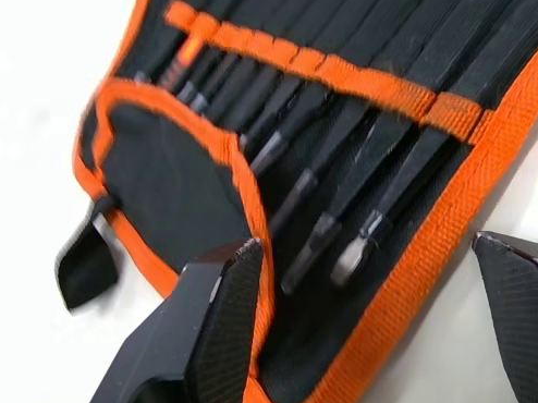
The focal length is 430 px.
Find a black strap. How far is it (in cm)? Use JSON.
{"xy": [87, 272], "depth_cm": 16.9}
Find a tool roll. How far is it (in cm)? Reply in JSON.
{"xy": [332, 111], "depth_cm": 13.1}
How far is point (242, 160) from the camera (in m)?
0.143
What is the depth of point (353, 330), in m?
0.109
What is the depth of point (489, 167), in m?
0.103
